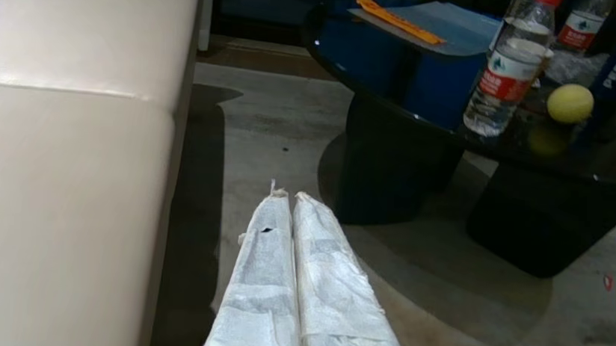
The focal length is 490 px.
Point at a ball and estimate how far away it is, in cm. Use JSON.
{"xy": [571, 103], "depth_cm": 80.8}
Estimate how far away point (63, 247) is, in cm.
43.5
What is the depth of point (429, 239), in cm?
126.0
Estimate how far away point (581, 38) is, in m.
1.013
